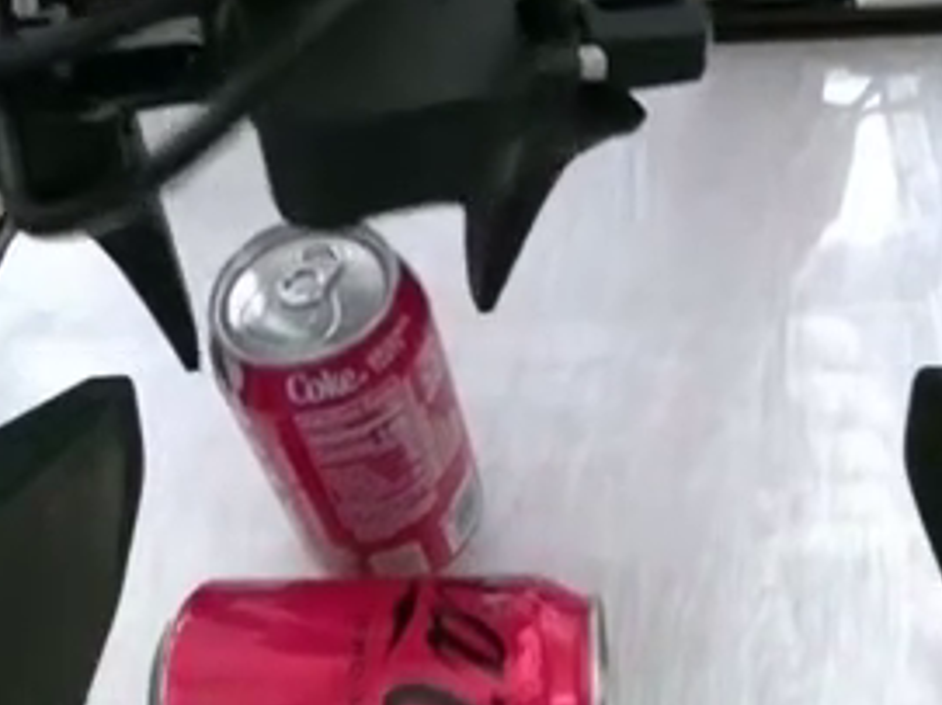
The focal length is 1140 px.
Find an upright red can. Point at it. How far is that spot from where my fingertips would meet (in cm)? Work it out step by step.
Where the fingertips would meet: pixel (523, 447), depth ≈ 10.9 cm
Upright red can: pixel (338, 439), depth ≈ 30.3 cm
Ahead = object depth − fingertip depth = 30.3 − 10.9 = 19.4 cm
Right of the fingertips ≈ -3.0 cm
Down from the fingertips ≈ 3.1 cm
Total distance = √(ahead² + right² + down²) = √(19.4² + (-3.0)² + 3.1²) = 19.9 cm
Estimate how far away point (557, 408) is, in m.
0.421
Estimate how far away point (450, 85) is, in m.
0.199
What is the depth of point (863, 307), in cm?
42.3
